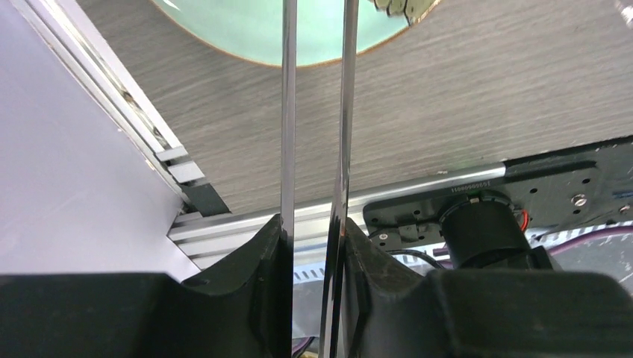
Where along the depth axis is the surface at (429, 84), counting from the camera in meters?

0.228 m

How far is the surface at (159, 318) from me, looking through this camera in meters?

0.035 m

From the camera's point of view, is the surface at (241, 21) more than 0.32 m away? Answer yes or no.

no

Depth of the surface at (51, 226) from the viewer in meters?

0.243 m

